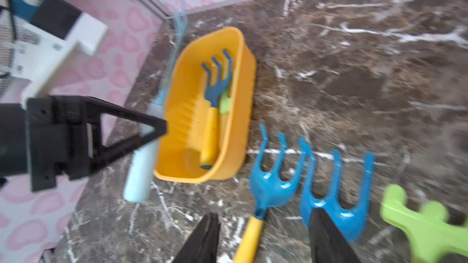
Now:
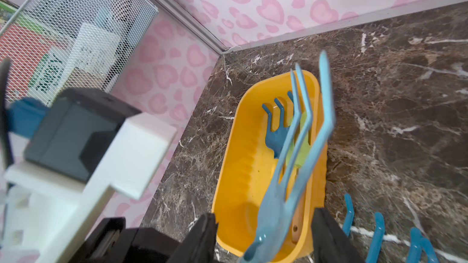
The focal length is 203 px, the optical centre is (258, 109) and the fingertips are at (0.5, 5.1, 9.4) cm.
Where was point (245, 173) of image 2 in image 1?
[185, 123]
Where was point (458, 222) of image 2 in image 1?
[330, 132]
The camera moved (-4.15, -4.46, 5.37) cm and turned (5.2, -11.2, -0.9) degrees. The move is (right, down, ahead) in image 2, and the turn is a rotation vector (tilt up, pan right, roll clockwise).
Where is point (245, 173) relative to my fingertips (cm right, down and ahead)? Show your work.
Same point in image 1: (185, 123)
Lens distortion: small, but non-square pixels can throw off triangulation
Estimated depth ≈ 35.4 cm
Right of the camera ≈ -2.3 cm
Down from the camera ≈ 10.5 cm
Offset = (right, down, depth) - fingertips = (-2.3, 10.5, 35.4) - (0.5, 5.1, 9.4) = (-2.8, 5.4, 26.0) cm
Would closing now pinch that exact spot? no
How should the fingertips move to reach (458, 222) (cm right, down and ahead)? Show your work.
Same point in image 1: (330, 132)
Lens distortion: small
Without the rotation = (330, 132) rotated by (-5.2, 11.2, 0.9) degrees = (380, 156)
Parallax in x = 380 - 458 = -78 px
Pixels from centre = 380 - 258 = 122 px
Depth = (focal length · move right - pixels from centre · move ahead) / parallax = (203 · (-4.15) - 122 · 5.37) / (-78) = (-842.45 - 655.14) / (-78) = -1497.59 / (-78) = 19.2 cm
Right of the camera ≈ 19.1 cm
Down from the camera ≈ 10.1 cm
Offset = (right, down, depth) - fingertips = (19.1, 10.1, 19.2) - (0.5, 5.1, 9.4) = (18.6, 5.0, 9.8) cm
Would closing now pinch that exact spot? no
